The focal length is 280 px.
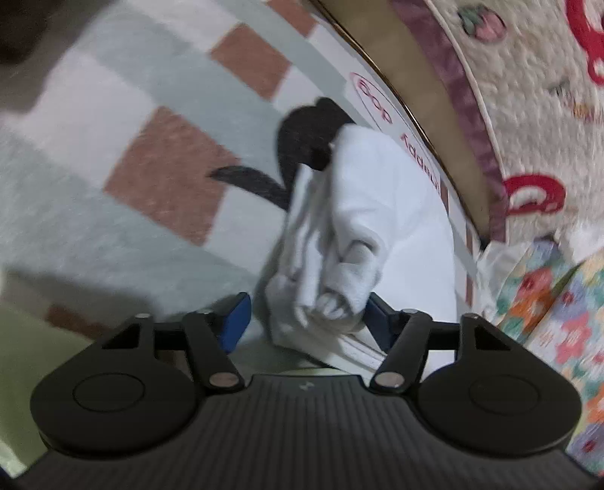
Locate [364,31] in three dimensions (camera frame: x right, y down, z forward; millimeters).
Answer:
(90, -309, 346)

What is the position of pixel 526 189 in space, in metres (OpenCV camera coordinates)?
(0.479, -0.091, 0.464)

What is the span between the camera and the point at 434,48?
327mm

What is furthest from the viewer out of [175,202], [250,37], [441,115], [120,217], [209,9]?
[441,115]

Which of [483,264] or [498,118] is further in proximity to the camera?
[483,264]

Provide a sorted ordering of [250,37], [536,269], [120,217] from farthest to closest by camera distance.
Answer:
[536,269] > [250,37] > [120,217]

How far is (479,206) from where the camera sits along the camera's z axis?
0.613 meters

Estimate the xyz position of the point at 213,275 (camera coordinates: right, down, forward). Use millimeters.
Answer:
(-54, 26, 159)

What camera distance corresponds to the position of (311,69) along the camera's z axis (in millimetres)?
266

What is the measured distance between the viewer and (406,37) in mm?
334

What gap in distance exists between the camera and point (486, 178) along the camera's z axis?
518 millimetres

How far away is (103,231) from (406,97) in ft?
1.594

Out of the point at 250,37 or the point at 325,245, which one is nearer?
the point at 325,245

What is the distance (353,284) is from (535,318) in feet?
2.960

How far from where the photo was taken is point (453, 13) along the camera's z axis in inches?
10.47

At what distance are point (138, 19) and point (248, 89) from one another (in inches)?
4.37

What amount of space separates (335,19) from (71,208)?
1.383 ft

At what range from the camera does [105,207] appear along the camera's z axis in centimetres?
11.8

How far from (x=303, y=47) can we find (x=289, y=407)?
1.056 feet

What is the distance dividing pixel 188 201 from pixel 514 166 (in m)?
0.612

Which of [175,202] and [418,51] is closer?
[175,202]

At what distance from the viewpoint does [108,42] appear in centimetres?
11.8

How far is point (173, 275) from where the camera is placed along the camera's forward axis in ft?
0.462
